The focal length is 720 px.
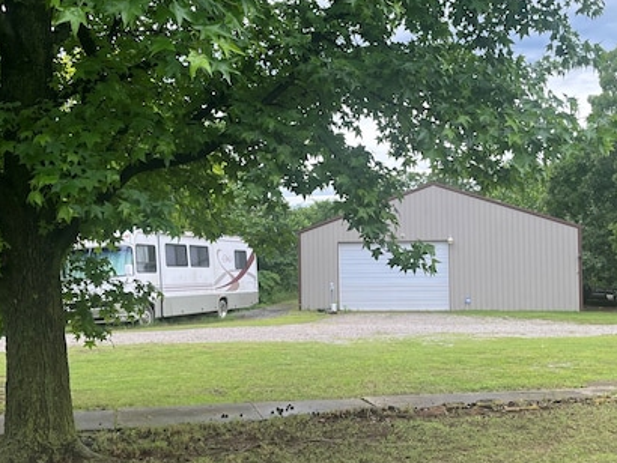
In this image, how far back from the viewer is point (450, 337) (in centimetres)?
1527

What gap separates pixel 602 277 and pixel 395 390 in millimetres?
30204

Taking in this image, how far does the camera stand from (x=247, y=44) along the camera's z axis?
11.8ft

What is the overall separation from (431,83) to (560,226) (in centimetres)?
2222

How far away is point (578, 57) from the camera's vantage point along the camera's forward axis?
17.6 feet

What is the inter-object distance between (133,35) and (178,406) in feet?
14.1

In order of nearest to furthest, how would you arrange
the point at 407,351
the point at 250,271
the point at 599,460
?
the point at 599,460 → the point at 407,351 → the point at 250,271

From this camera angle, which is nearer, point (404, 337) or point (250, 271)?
point (404, 337)

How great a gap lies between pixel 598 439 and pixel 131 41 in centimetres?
476

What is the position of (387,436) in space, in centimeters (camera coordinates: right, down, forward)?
(69, 179, 622)

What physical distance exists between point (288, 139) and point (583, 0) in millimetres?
2613

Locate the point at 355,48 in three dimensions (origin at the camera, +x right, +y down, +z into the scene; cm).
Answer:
(31, -117, 459)

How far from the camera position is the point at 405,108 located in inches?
183

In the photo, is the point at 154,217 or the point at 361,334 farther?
the point at 361,334

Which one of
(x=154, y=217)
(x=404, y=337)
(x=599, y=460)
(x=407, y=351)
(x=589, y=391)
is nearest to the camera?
(x=154, y=217)

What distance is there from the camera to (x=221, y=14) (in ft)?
9.15

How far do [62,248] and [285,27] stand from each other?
2375mm

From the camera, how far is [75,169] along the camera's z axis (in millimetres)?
3996

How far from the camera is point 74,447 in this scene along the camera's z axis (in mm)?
5638

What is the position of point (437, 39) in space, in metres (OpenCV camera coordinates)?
(0.92, -1.37, 5.05)

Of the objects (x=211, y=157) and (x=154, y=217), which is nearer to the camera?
(x=154, y=217)

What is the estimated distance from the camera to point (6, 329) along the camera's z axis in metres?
5.56

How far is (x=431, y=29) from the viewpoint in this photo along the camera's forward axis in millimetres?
4856
